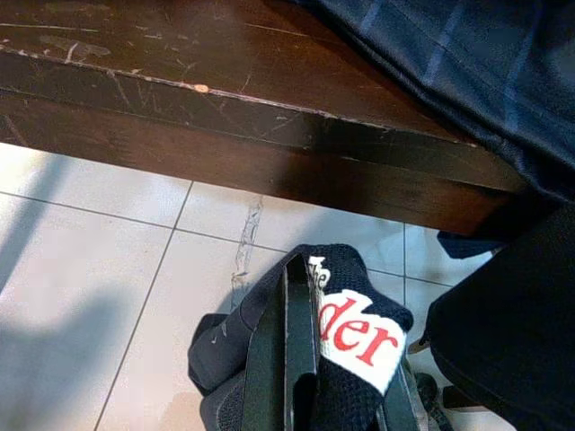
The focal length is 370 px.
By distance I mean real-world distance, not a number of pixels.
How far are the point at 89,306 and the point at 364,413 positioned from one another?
2.897 feet

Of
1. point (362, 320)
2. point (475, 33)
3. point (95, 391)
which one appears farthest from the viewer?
point (95, 391)

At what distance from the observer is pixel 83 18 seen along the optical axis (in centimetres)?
13.5

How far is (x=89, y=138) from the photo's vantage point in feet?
0.601

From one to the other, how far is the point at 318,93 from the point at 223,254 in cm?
80.3

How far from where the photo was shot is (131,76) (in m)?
0.128

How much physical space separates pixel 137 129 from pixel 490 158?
0.146m

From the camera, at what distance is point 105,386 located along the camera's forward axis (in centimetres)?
73.2

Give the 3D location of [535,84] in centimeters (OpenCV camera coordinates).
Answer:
(8.3, -4.4, 12.4)

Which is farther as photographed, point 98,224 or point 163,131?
point 98,224

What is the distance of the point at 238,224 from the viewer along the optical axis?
0.946 metres

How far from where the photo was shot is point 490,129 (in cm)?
11.9

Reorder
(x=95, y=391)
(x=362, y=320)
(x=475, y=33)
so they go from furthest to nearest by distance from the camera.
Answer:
(x=95, y=391)
(x=475, y=33)
(x=362, y=320)

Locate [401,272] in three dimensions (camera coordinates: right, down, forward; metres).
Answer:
(0.284, 0.148, 0.950)

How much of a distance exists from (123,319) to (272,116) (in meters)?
0.800

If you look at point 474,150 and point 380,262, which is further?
point 380,262

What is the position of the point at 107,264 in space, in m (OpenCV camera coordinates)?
(-0.428, 0.114, 0.851)

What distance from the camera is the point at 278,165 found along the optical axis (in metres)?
0.174

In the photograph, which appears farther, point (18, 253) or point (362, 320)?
point (18, 253)

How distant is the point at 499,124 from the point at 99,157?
19.2 cm

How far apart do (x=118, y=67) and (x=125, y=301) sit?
2.603ft

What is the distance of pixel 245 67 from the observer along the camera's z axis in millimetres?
133

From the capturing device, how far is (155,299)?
2.715 feet
